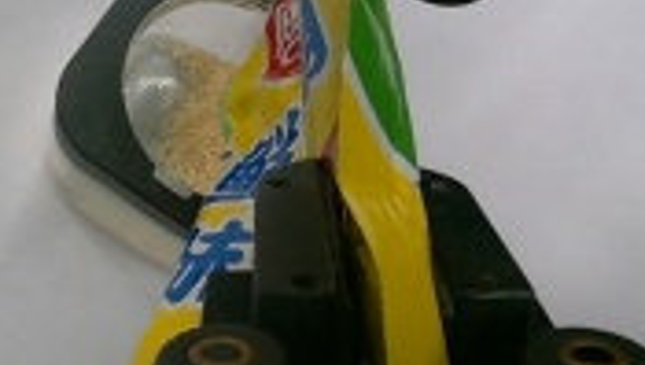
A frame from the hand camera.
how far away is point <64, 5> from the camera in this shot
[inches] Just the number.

10.8

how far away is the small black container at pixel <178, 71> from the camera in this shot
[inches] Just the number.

8.3

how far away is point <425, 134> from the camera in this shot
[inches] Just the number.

12.5

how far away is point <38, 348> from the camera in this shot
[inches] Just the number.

10.0

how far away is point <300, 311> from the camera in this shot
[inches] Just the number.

3.1

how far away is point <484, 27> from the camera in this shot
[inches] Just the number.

13.1

